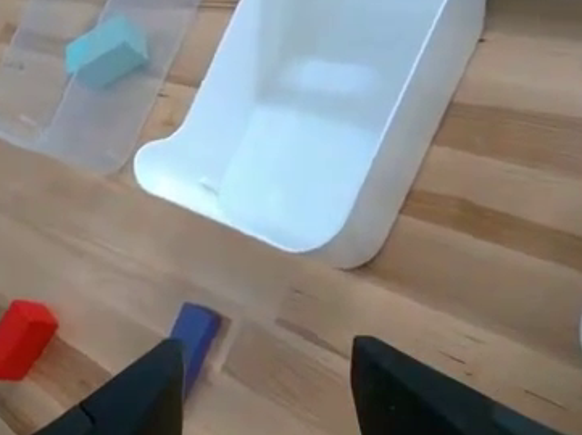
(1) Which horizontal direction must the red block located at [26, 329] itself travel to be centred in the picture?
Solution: right
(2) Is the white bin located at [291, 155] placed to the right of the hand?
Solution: Yes.
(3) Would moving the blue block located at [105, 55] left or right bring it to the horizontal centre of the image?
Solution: right
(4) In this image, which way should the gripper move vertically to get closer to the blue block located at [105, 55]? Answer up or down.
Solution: up
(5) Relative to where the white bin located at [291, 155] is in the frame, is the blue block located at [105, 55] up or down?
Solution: up
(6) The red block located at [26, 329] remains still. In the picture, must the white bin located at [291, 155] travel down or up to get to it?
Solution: down
